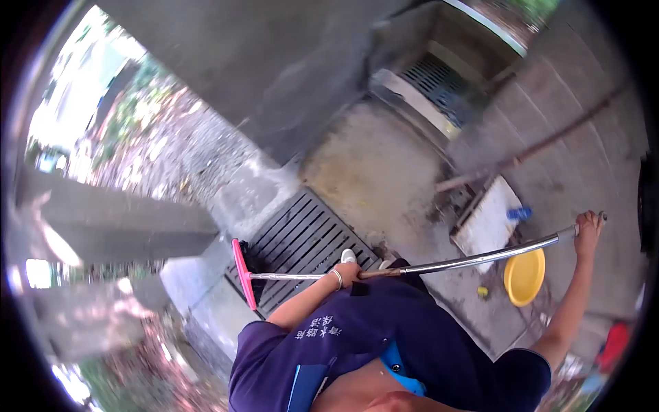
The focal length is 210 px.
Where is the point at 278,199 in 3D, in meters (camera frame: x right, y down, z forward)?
(-0.378, -0.047, 1.466)

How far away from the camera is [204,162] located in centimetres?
171.4

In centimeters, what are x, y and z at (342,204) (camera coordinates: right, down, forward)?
(6.7, -1.0, 140.2)

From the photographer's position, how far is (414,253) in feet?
4.37

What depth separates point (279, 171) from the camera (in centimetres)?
150.6

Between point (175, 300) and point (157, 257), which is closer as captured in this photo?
point (157, 257)

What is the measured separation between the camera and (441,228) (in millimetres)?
1319

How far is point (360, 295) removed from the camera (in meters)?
0.38

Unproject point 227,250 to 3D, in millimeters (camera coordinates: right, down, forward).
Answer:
(-789, 335, 1432)

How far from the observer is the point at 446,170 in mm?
1357

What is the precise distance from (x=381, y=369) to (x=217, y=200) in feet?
5.46

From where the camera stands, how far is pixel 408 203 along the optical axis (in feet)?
4.47

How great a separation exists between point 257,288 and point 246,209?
66.6 cm

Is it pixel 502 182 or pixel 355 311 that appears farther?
pixel 502 182

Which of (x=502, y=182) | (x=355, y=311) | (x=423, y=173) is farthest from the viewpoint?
(x=423, y=173)

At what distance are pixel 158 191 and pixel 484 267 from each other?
2.95 metres

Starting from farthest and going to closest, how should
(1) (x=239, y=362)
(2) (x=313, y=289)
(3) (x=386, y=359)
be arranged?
(2) (x=313, y=289)
(1) (x=239, y=362)
(3) (x=386, y=359)

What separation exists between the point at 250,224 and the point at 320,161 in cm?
67.1

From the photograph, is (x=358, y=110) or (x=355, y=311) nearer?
(x=355, y=311)

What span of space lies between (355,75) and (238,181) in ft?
3.75

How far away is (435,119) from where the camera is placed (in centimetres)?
116.0

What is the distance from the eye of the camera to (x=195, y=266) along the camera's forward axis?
4.610 feet

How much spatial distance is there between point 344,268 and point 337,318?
0.29m
